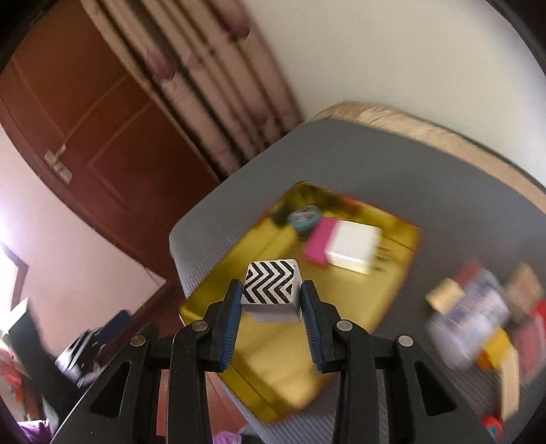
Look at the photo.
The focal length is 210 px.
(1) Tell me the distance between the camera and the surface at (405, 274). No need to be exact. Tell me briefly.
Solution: I'd estimate 8 inches.
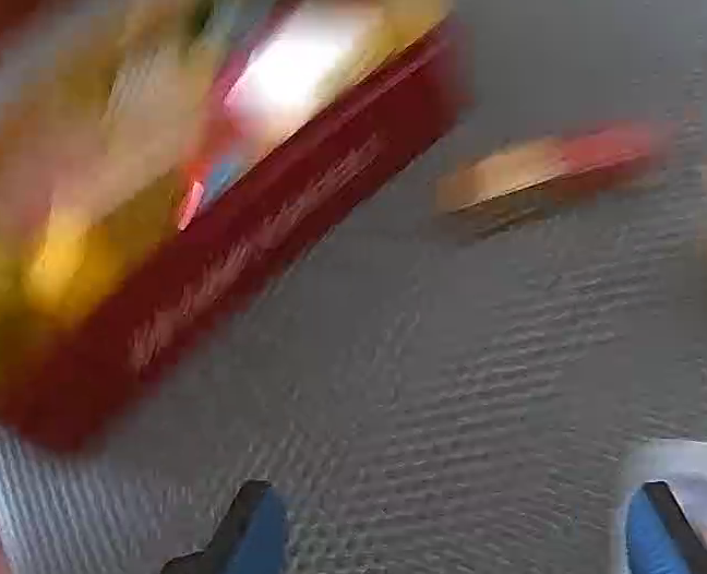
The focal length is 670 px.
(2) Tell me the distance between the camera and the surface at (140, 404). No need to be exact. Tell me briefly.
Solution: I'd estimate 10 inches.
